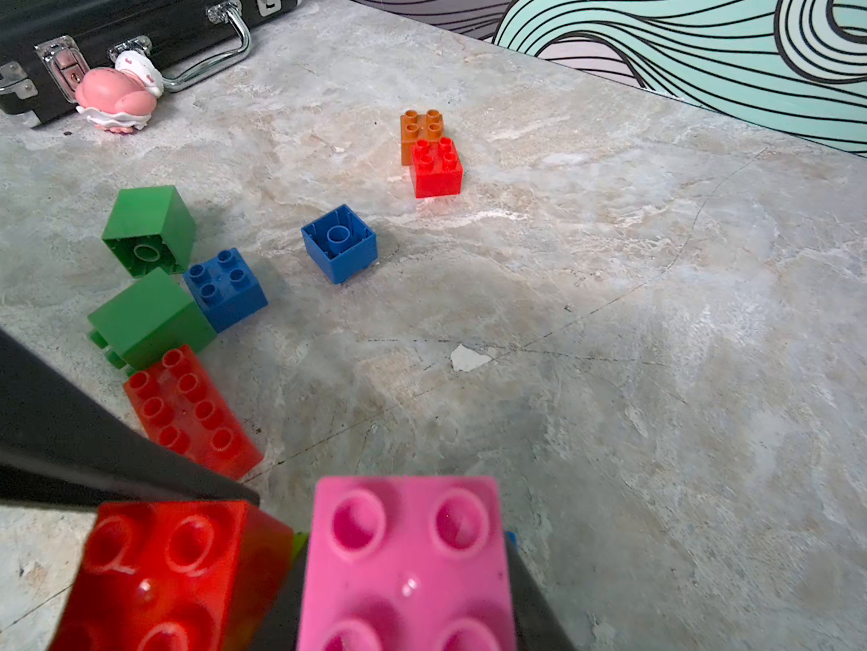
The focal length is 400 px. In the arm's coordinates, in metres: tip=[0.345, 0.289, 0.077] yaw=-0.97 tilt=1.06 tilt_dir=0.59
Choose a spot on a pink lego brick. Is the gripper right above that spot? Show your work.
Pink lego brick: at (408, 579)
Spot straight below the gripper: (400, 542)
Gap right in the image ≈ 0.000 m
Gap up in the image ≈ -0.009 m
Image right, in the arm's axes = (cos(yaw), sin(yaw)) = (cos(-0.97), sin(-0.97)) = (0.565, -0.825)
Image up, in the arm's axes = (-sin(yaw), cos(yaw)) = (0.825, 0.565)
Move = gap right × image right + gap up × image up = 0.000 × (0.565, -0.825) + (-0.009) × (0.825, 0.565) = (-0.007, -0.005) m
Target = tip + move = (0.345, 0.289) + (-0.007, -0.005) = (0.338, 0.284) m
Distance to move = √((-0.007)² + (-0.005)²) = 0.009 m
Lined up (within 0.02 m)? 0.009 < 0.02, so yes
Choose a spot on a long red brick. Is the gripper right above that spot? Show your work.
Long red brick: at (188, 418)
Spot straight below the gripper: (400, 542)
Gap right in the image ≈ -0.094 m
Gap up in the image ≈ 0.052 m
Image right, in the arm's axes = (cos(yaw), sin(yaw)) = (cos(-0.97), sin(-0.97)) = (0.565, -0.825)
Image up, in the arm's axes = (-sin(yaw), cos(yaw)) = (0.825, 0.565)
Move = gap right × image right + gap up × image up = -0.094 × (0.565, -0.825) + 0.052 × (0.825, 0.565) = (-0.010, 0.107) m
Target = tip + move = (0.345, 0.289) + (-0.010, 0.107) = (0.335, 0.396) m
Distance to move = √((-0.010)² + 0.107²) = 0.107 m
Lined up (within 0.02 m)? 0.107 ≥ 0.02, so no
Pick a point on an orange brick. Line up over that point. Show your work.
Orange brick: at (420, 128)
Spot straight below the gripper: (400, 542)
Gap right in the image ≈ 0.014 m
Gap up in the image ≈ 0.265 m
Image right, in the arm's axes = (cos(yaw), sin(yaw)) = (cos(-0.97), sin(-0.97)) = (0.565, -0.825)
Image up, in the arm's axes = (-sin(yaw), cos(yaw)) = (0.825, 0.565)
Move = gap right × image right + gap up × image up = 0.014 × (0.565, -0.825) + 0.265 × (0.825, 0.565) = (0.227, 0.138) m
Target = tip + move = (0.345, 0.289) + (0.227, 0.138) = (0.572, 0.427) m
Distance to move = √(0.227² + 0.138²) = 0.266 m
Already lined up (within 0.02 m)? 0.266 ≥ 0.02, so no
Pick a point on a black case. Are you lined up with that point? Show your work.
Black case: at (94, 11)
Spot straight below the gripper: (400, 542)
Gap right in the image ≈ -0.246 m
Gap up in the image ≈ 0.349 m
Image right, in the arm's axes = (cos(yaw), sin(yaw)) = (cos(-0.97), sin(-0.97)) = (0.565, -0.825)
Image up, in the arm's axes = (-sin(yaw), cos(yaw)) = (0.825, 0.565)
Move = gap right × image right + gap up × image up = -0.246 × (0.565, -0.825) + 0.349 × (0.825, 0.565) = (0.149, 0.400) m
Target = tip + move = (0.345, 0.289) + (0.149, 0.400) = (0.494, 0.689) m
Distance to move = √(0.149² + 0.400²) = 0.427 m
Lined up (within 0.02 m)? 0.427 ≥ 0.02, so no
